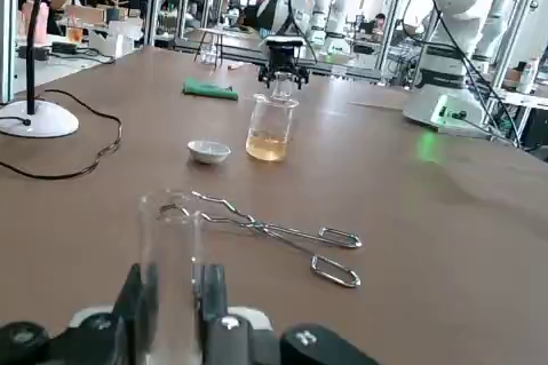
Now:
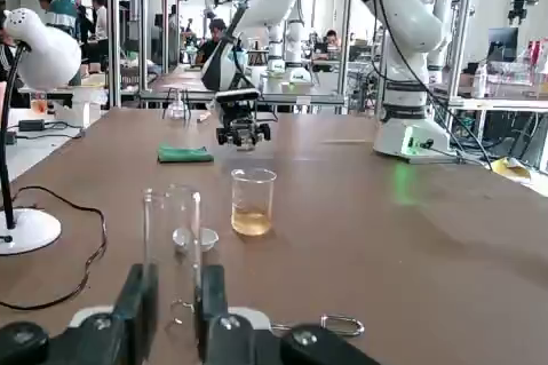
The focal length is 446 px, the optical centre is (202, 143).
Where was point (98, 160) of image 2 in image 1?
[125, 83]
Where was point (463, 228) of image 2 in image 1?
[483, 188]
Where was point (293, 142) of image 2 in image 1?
[323, 99]
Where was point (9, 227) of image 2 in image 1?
[29, 112]
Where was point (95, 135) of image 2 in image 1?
[125, 63]
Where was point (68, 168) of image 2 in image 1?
[93, 84]
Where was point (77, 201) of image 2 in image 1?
[97, 109]
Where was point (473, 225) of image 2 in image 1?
[493, 188]
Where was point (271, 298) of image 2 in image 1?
[274, 207]
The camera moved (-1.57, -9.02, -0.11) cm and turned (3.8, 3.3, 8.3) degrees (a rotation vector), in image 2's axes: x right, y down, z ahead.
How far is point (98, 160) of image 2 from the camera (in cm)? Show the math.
Match in image 1: (125, 83)
Lens distortion: small
With the camera's turn undone = (125, 83) rotated by (-3.8, -3.3, -8.3) degrees = (93, 126)
Parallax in y = 126 − 160 = -34 px
Pixels from centre = 126 − 143 = -17 px
Depth = (focal length × move down − pixels from centre × move ahead) ÷ parallax = (446 × (-9.02) − (-17) × (-0.11)) ÷ (-34) = (-4022.92 − 1.87) ÷ (-34) = -4024.79 ÷ (-34) = 118.4 cm
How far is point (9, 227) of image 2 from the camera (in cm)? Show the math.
Match in image 1: (29, 112)
Lens distortion: small
With the camera's turn undone = (29, 112) rotated by (-3.8, -3.3, -8.3) degrees = (-2, 169)
Parallax in y = 169 − 227 = -58 px
Pixels from centre = 169 − 143 = 26 px
Depth = (focal length × move down − pixels from centre × move ahead) ÷ parallax = (446 × (-9.02) − 26 × (-0.11)) ÷ (-58) = (-4022.92 − (-2.86)) ÷ (-58) = -4020.06 ÷ (-58) = 69.3 cm
